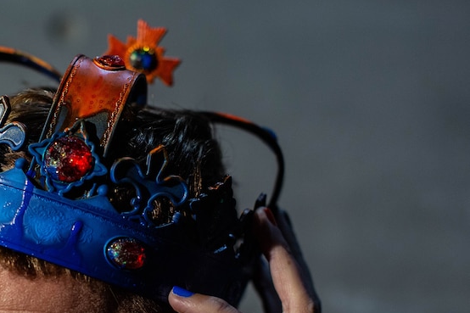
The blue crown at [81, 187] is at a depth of 20 inches.
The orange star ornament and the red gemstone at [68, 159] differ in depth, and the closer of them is the red gemstone.
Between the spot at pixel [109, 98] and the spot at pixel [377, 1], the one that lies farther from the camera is the spot at pixel [377, 1].
